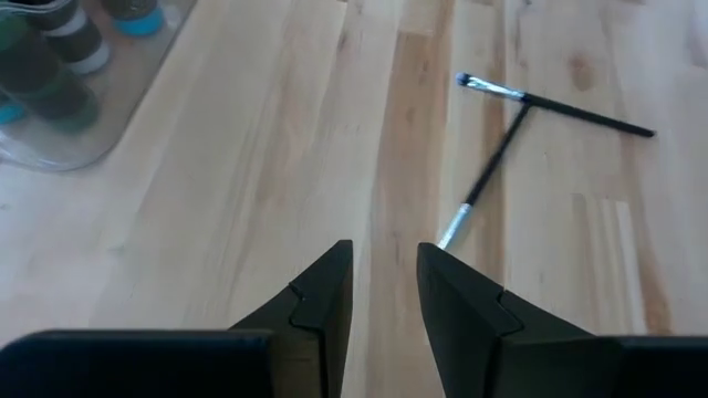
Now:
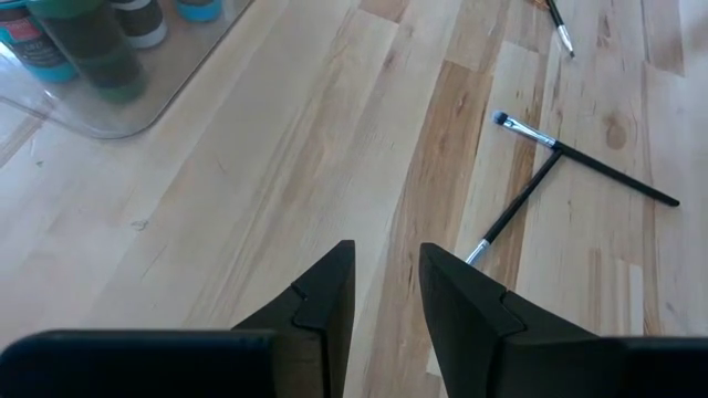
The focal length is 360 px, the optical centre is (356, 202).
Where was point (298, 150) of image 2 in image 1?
[264, 148]
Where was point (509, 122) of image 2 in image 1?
[473, 81]
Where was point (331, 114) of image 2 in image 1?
[292, 106]
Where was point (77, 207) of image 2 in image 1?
[51, 244]
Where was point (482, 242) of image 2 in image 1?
[464, 206]
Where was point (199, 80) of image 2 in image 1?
[153, 95]
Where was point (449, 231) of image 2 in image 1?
[429, 202]
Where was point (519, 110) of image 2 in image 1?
[482, 68]
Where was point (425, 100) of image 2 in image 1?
[385, 74]
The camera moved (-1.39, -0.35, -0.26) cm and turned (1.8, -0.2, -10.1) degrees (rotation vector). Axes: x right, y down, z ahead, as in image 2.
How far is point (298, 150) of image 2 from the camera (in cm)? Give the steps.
Match in image 1: (264, 148)
Lens distortion: small
With the camera's turn undone = (264, 148) rotated by (-1.8, 0.2, 10.1) degrees = (276, 144)
Parallax in x = 276 - 298 = -22 px
Pixels from centre = 276 - 356 = -80 px
Depth = (focal length · move right - pixels from centre · move ahead) / parallax = (360 · (-1.39) - (-80) · (-0.26)) / (-22) = (-500.4 - 20.8) / (-22) = -521.2 / (-22) = 23.7 cm
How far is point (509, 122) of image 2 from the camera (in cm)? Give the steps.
Match in image 1: (473, 81)
Lens distortion: small
With the camera's turn undone = (473, 81) rotated by (-1.8, 0.2, 10.1) degrees = (492, 115)
Parallax in x = 492 - 509 = -17 px
Pixels from centre = 492 - 356 = 136 px
Depth = (focal length · move right - pixels from centre · move ahead) / parallax = (360 · (-1.39) - 136 · (-0.26)) / (-17) = (-500.4 - (-35.36)) / (-17) = -465.04 / (-17) = 27.4 cm
